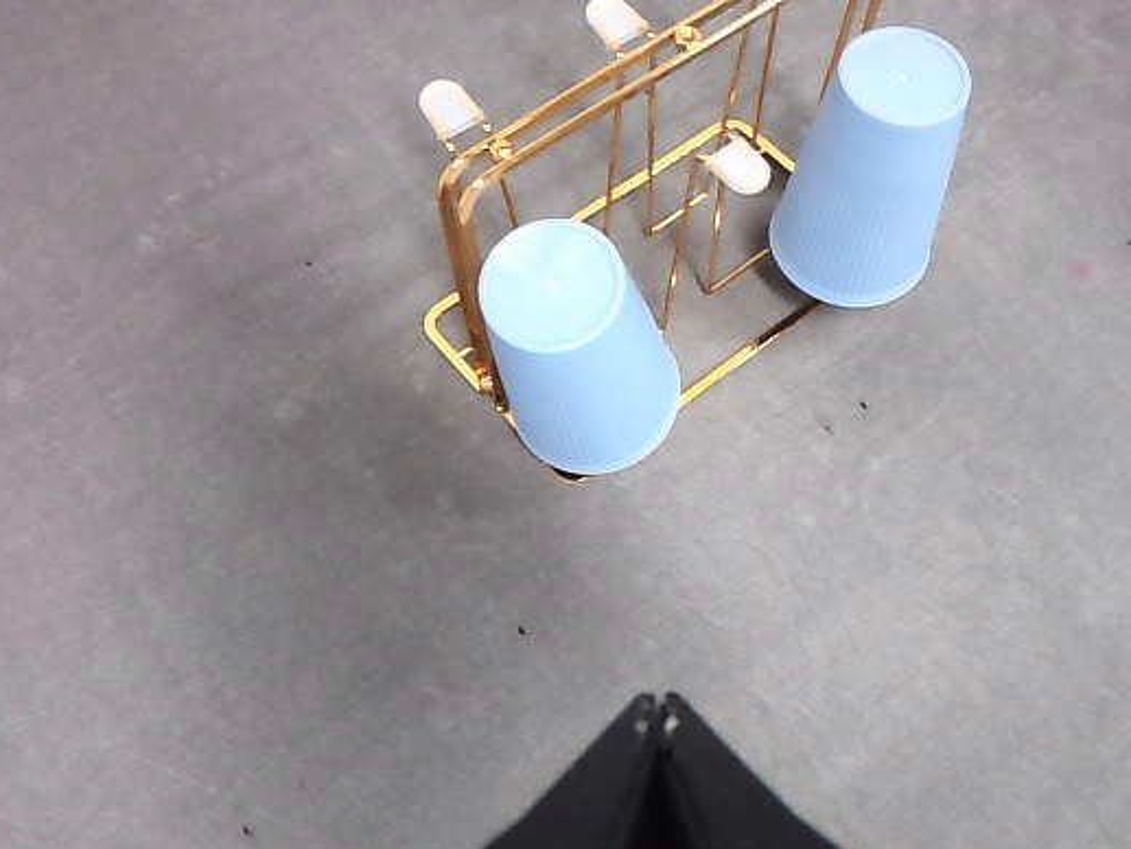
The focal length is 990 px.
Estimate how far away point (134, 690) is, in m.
0.458
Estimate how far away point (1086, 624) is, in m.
0.492
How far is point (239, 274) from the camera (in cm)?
54.3
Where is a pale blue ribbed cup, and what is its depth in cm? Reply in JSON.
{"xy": [852, 228], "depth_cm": 46.4}
